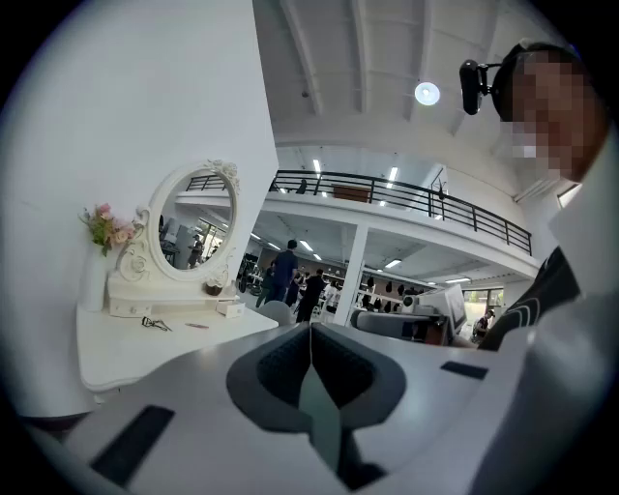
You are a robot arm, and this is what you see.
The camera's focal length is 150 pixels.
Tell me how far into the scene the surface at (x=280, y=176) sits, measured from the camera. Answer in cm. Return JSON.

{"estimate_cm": 383}

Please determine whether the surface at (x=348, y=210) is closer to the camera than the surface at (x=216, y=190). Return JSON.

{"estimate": false}

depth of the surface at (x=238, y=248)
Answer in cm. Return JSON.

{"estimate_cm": 102}

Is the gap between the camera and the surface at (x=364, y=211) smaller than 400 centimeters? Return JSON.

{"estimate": true}

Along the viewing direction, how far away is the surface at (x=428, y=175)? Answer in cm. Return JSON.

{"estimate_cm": 373}

